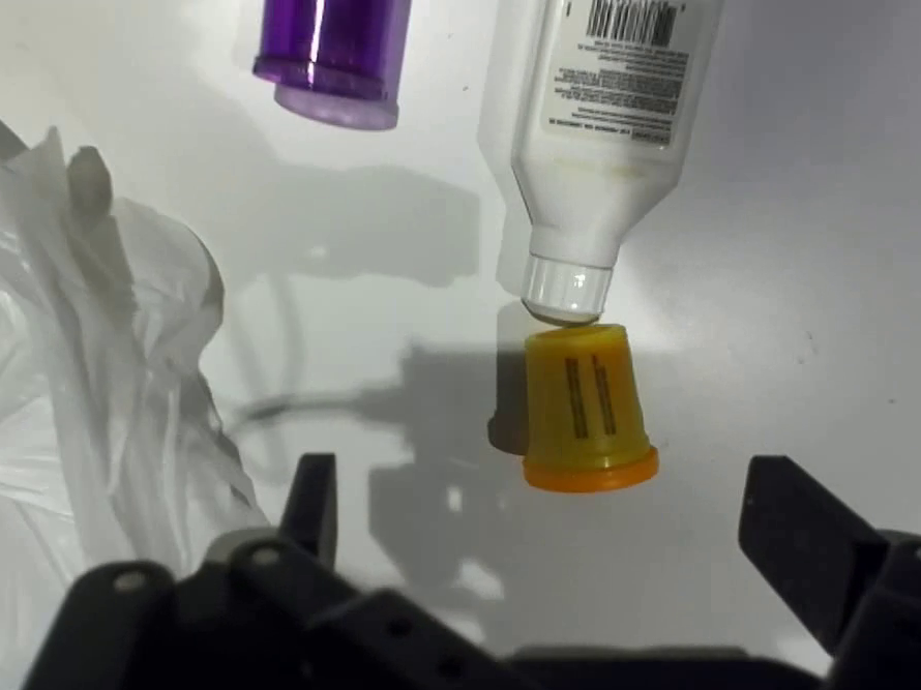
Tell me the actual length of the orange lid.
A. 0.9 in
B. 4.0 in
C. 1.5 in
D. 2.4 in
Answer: D
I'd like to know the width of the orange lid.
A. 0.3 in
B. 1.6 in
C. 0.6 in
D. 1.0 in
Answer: B
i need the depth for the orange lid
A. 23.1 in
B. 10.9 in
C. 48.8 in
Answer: B
